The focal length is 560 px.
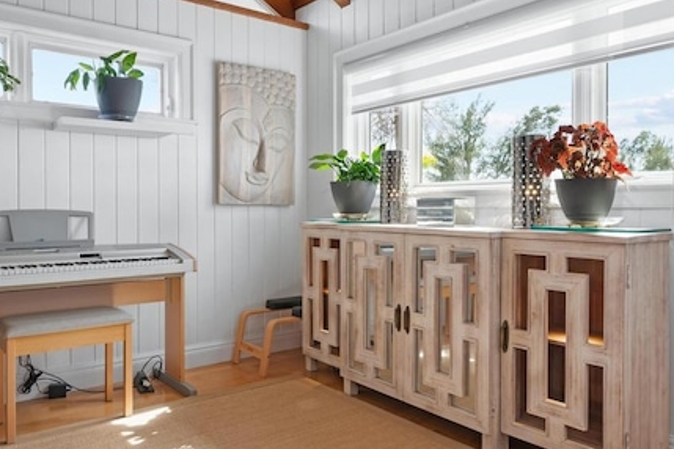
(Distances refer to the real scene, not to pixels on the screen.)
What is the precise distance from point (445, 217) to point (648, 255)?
35.0 inches

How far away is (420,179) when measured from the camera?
347 cm

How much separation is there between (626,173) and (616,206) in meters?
0.24

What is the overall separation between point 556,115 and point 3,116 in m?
2.79

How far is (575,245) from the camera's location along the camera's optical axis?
2.19 metres

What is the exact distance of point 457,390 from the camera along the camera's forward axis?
2525 millimetres

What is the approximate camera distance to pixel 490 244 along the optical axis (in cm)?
240

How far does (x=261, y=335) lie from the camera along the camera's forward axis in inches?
155

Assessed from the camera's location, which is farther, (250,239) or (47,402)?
(250,239)

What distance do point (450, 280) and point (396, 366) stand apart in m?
0.56

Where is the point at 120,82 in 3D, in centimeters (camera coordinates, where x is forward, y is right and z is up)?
(289, -117, 77)

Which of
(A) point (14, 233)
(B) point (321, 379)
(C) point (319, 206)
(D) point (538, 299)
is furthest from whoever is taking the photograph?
(C) point (319, 206)

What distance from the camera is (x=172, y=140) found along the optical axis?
11.2 ft

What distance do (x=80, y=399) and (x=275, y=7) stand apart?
2914mm

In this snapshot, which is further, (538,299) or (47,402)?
(47,402)

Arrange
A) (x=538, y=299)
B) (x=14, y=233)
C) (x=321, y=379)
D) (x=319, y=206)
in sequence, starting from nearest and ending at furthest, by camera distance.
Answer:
(x=538, y=299) → (x=14, y=233) → (x=321, y=379) → (x=319, y=206)

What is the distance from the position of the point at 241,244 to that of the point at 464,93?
1712mm

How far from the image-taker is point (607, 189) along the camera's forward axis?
2.27m

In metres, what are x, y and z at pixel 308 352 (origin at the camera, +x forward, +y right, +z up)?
(3.40, -0.18, -0.77)

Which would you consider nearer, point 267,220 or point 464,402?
point 464,402

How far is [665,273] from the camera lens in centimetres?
230

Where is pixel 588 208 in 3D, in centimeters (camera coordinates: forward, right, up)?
(228, 96, 7)

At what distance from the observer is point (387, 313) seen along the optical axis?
285 centimetres
